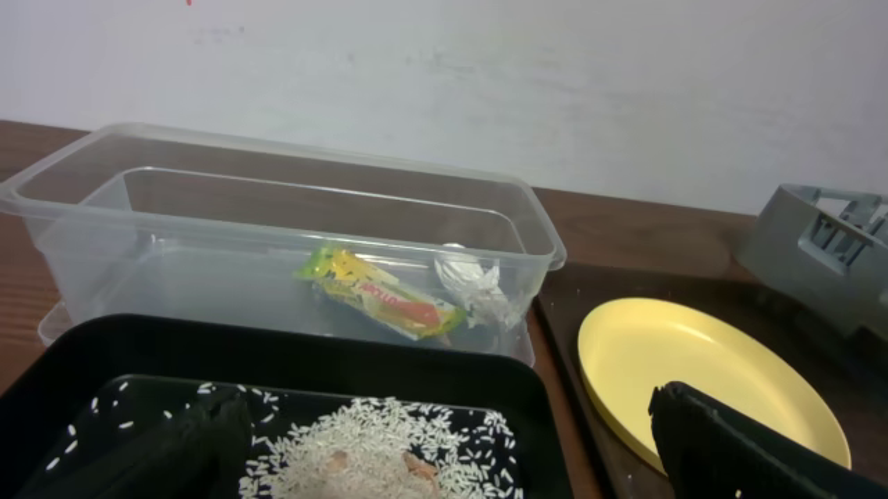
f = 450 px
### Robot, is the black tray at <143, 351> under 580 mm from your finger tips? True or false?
True

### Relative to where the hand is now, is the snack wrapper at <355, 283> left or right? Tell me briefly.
Left!

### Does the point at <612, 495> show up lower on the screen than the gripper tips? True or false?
True.

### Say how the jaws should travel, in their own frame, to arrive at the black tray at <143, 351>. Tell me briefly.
Shift 177 mm left, 96 mm down and 137 mm forward.

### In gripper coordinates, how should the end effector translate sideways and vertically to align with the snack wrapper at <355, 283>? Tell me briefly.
It's 54 mm left and 65 mm down.

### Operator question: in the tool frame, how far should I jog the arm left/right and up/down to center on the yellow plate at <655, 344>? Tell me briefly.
Shift 176 mm right and 166 mm down.

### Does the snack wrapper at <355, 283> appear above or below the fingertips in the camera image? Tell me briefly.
In the camera image, the snack wrapper at <355, 283> is above the fingertips.

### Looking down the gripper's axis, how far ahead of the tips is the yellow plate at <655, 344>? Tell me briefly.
Roughly 235 mm ahead of the tips.

